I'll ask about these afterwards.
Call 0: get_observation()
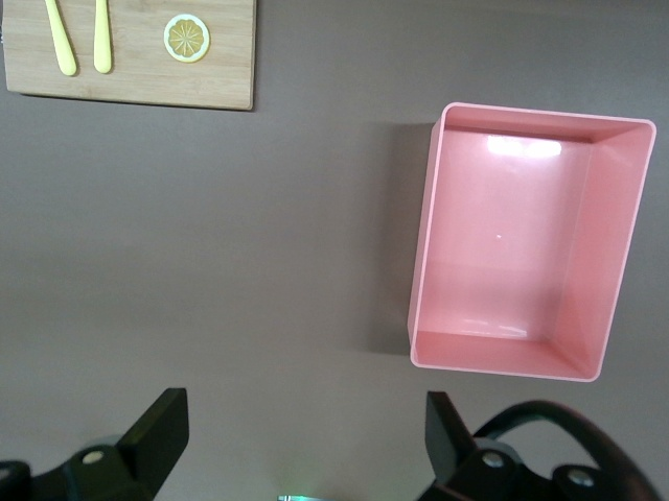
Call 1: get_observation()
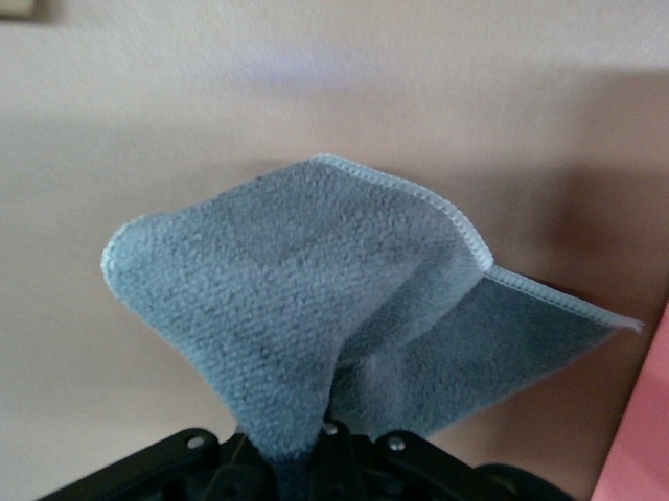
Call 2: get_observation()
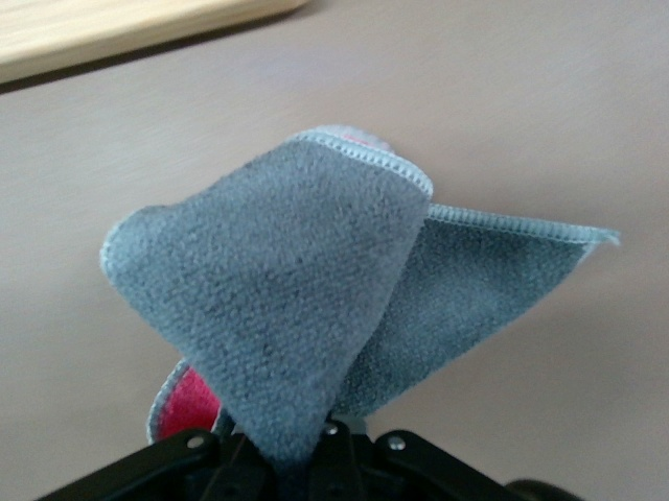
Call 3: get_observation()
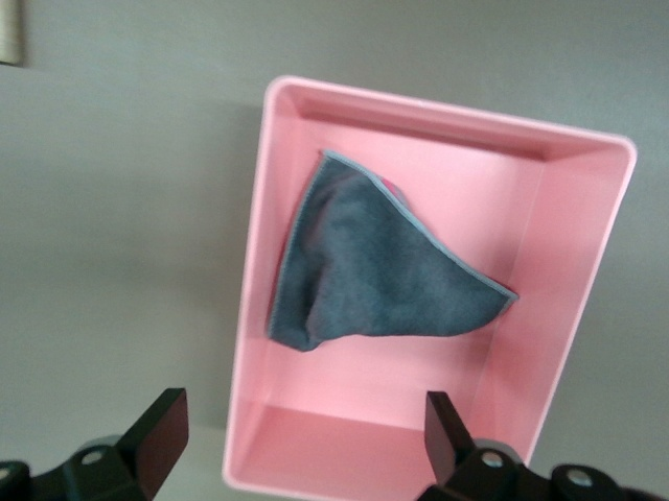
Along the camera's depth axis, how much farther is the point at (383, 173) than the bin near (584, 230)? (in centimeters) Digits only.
6.7
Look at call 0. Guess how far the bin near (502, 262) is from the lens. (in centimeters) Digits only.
58.4
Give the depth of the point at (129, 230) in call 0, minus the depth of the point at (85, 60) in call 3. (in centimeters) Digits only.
24.5
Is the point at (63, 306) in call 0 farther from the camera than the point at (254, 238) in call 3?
Yep
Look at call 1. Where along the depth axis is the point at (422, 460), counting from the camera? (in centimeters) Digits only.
10.2
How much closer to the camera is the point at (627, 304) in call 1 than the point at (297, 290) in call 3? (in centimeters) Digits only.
21.2
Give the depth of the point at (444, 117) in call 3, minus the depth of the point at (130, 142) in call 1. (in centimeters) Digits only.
13.0
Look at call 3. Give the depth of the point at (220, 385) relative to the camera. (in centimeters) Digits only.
42.2
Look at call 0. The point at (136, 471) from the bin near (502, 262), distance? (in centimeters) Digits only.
55.8
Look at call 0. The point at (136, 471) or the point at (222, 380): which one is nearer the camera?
point at (136, 471)
